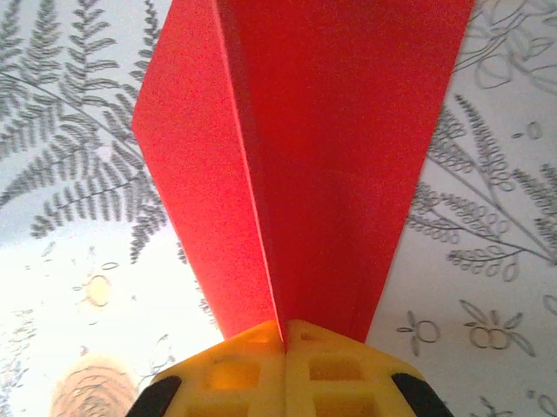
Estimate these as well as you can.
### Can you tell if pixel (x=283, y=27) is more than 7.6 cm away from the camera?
yes

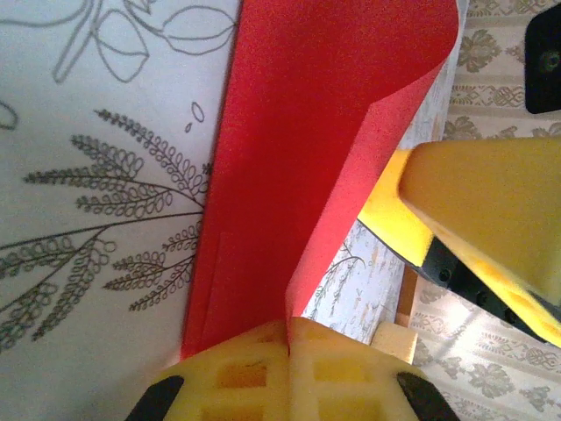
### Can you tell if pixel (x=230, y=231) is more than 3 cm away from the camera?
yes

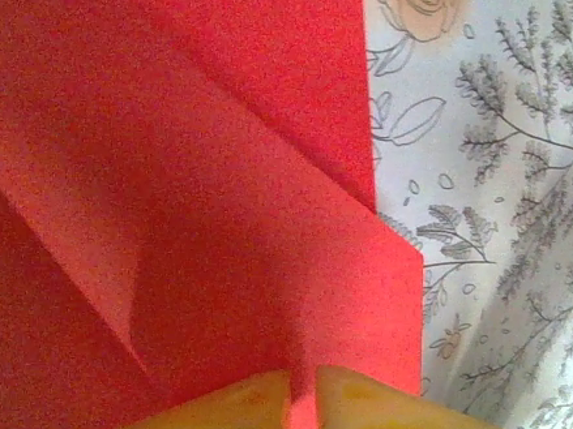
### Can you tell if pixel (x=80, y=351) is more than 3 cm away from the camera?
yes

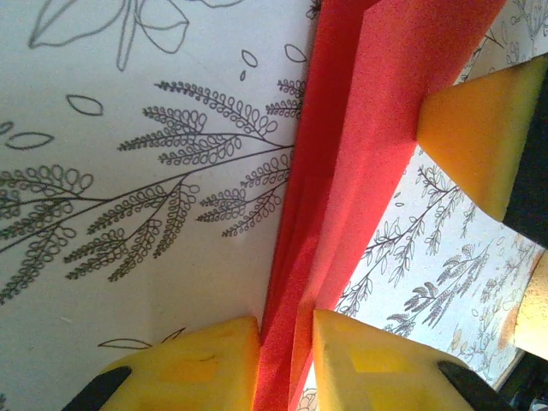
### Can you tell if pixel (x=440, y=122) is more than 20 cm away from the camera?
no

